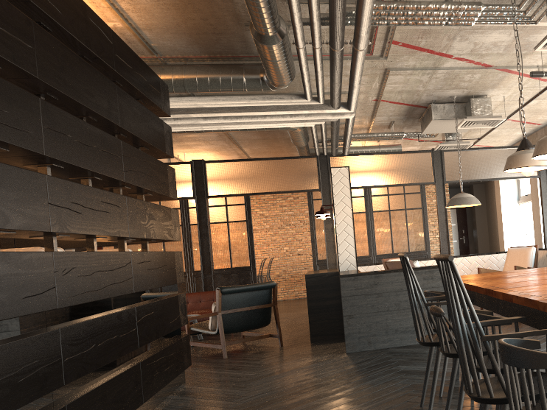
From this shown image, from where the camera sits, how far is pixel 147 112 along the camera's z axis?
222 inches

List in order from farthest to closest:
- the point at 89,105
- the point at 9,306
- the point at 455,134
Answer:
1. the point at 455,134
2. the point at 89,105
3. the point at 9,306

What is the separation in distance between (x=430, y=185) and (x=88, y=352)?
1251 centimetres

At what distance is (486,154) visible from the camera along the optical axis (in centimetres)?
1061

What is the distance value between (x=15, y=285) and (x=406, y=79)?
17.7 ft

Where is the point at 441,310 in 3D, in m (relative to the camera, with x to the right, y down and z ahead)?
(0.86, 0.56, 3.18)

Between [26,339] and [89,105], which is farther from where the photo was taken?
[89,105]

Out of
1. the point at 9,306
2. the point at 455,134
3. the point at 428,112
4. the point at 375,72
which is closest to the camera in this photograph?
the point at 9,306

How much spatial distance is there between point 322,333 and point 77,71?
14.6 feet

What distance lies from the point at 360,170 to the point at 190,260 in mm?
3455

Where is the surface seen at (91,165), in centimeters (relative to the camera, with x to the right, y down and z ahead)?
(-102, -22, 425)

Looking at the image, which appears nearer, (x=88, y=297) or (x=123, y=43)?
(x=88, y=297)

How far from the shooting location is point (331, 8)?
14.2 ft

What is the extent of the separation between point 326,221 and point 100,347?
6.95 meters

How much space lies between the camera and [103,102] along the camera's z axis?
4601 millimetres

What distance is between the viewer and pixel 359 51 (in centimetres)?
517

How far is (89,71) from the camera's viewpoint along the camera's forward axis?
4409 mm

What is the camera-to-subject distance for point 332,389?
4.85 meters

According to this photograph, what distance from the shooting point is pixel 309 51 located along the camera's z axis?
650 cm

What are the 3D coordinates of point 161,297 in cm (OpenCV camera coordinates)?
(-87, 78, 568)

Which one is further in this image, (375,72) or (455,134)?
(455,134)

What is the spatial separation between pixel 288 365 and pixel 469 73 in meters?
3.98

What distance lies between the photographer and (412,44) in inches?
244
